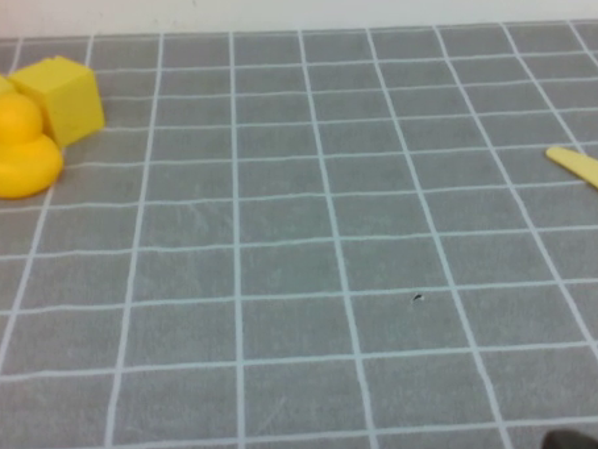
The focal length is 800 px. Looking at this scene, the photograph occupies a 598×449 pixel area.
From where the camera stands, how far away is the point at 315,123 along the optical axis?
20.06 inches

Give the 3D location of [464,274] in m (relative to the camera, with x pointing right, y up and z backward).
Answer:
(0.081, -0.025, -0.390)

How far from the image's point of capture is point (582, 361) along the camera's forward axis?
1.131 feet

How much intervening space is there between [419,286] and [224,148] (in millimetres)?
162

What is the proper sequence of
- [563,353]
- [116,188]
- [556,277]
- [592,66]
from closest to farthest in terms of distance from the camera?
[563,353]
[556,277]
[116,188]
[592,66]

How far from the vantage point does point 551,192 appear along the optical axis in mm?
450

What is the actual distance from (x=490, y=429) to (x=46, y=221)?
0.25 m

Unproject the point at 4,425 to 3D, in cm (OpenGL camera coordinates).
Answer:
(-11.4, -7.9, -30.9)

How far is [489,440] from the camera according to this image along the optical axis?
30.8 centimetres

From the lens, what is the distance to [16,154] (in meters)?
0.43

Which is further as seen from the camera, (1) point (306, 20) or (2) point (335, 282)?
(1) point (306, 20)

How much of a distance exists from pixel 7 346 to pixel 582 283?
26.7cm

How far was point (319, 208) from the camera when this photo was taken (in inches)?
17.07

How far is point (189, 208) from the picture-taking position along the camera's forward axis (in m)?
0.43

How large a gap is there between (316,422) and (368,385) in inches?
1.16

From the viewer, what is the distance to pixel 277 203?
1.431 ft

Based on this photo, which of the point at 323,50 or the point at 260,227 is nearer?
the point at 260,227

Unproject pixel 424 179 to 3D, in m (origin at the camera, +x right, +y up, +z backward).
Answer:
(0.072, 0.026, -0.459)

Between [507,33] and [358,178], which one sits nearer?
[358,178]

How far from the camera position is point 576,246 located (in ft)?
1.35

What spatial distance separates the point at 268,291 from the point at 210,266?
1.35 inches

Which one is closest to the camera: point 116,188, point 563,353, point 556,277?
point 563,353

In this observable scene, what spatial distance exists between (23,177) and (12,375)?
13.3 cm
